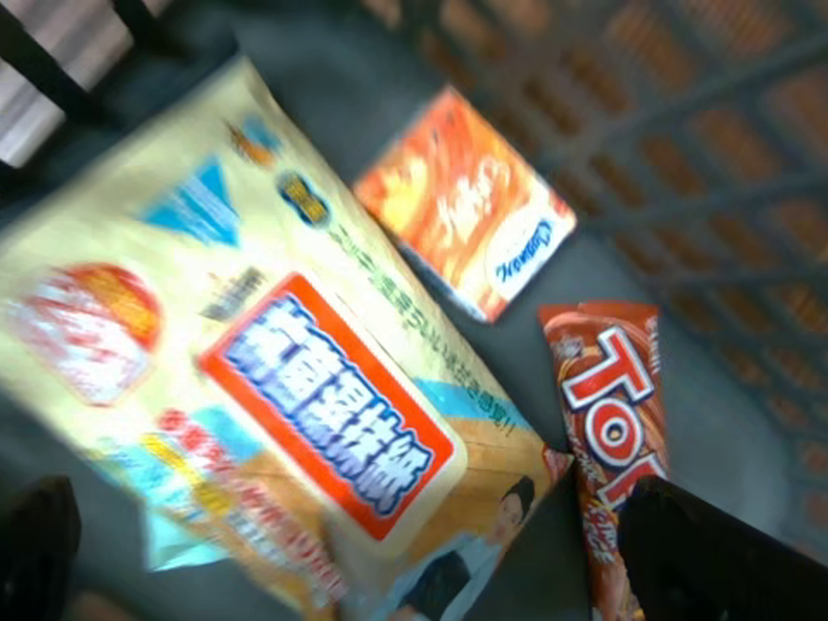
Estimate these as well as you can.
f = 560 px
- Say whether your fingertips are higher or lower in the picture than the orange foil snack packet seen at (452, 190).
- Lower
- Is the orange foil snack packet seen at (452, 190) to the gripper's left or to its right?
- Right
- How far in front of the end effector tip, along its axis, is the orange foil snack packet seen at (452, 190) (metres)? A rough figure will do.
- ~0.13 m
